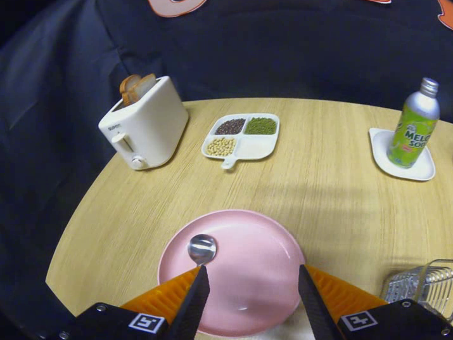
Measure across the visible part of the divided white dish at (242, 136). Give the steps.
Real size ≈ 18.3 cm
Opposite edges: (201, 151), (280, 125)
Size in pixels = √((280 − 201)² + (151 − 125)²) = 83 px
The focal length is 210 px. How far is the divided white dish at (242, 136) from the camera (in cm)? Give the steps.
Depth = focal length × real size / size in pixels = 210 × 18.3 / 83 = 46.3 cm
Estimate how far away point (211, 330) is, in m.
0.206
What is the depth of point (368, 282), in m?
0.223
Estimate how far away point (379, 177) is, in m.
0.320
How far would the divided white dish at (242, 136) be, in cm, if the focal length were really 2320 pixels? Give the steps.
Depth = focal length × real size / size in pixels = 2320 × 18.3 / 83 = 511.5 cm
